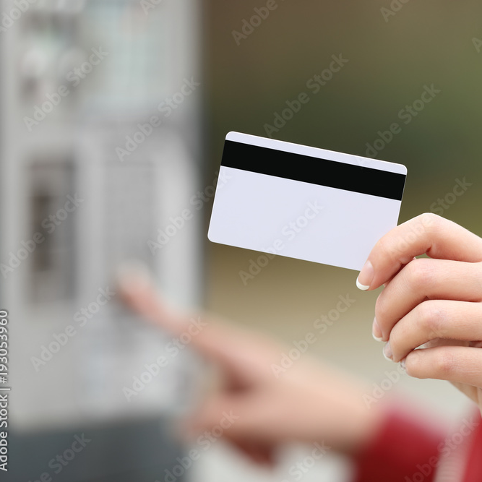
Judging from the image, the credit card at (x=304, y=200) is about 8 cm long.
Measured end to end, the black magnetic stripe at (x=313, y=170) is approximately 8 cm.
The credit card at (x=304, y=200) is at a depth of 39 cm.
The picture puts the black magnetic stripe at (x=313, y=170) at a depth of 38 cm.
